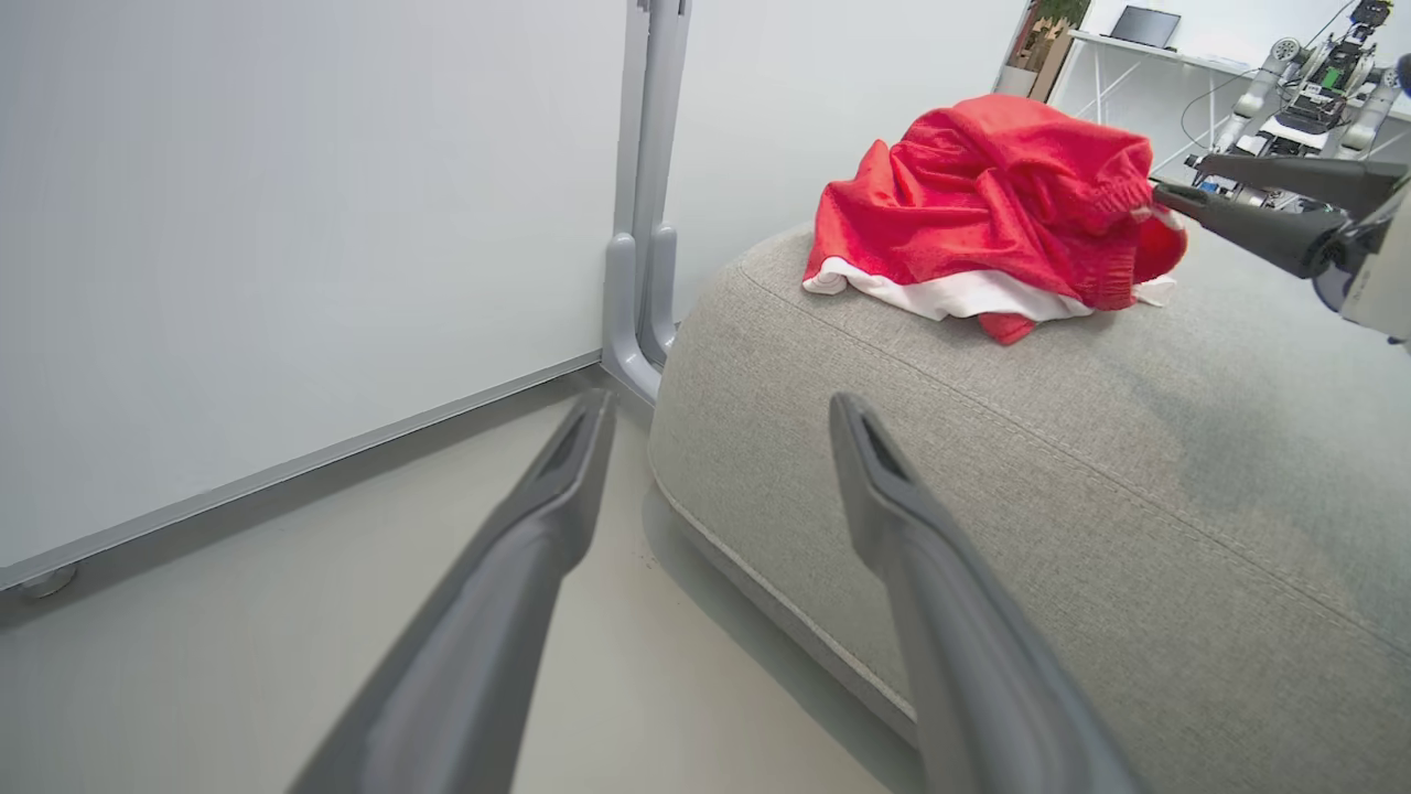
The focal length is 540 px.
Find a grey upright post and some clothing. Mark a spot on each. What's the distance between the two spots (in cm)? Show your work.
Grey upright post: pixel (645, 221), depth ≈ 65.6 cm
Clothing: pixel (982, 208), depth ≈ 33.2 cm
Gap in the image plane ≈ 27.4 cm
Depth gap = 65.6 − 33.2 = 32.4 cm
Straight-line distance = √(gap in the image plane² + depth gap²) = √(27.4² + 32.4²) = 42.4 cm
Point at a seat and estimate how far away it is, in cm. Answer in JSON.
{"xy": [1102, 497], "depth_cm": 26.7}
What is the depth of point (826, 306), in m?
0.366
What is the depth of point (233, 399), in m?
0.435
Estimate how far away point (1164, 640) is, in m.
0.253
